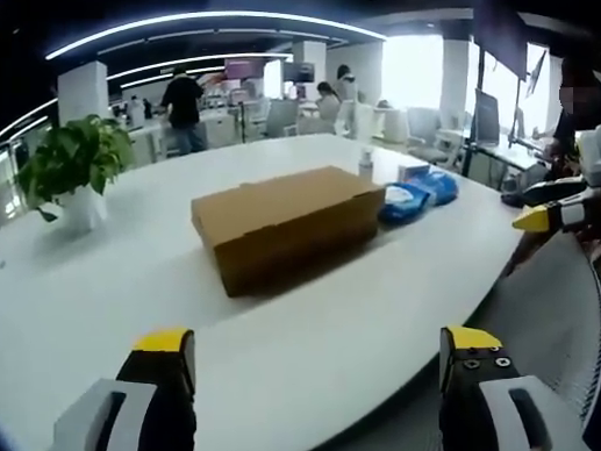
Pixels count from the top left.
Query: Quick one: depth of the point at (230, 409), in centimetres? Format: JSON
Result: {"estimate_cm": 18.4}
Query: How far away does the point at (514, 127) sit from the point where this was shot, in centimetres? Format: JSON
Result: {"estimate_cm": 122.7}
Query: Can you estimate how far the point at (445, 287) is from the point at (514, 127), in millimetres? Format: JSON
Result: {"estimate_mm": 1883}
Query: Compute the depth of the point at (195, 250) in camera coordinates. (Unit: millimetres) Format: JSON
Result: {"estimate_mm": 416}
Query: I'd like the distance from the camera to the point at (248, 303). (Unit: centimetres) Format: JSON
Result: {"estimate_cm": 31.2}
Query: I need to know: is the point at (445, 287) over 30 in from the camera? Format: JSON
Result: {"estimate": false}
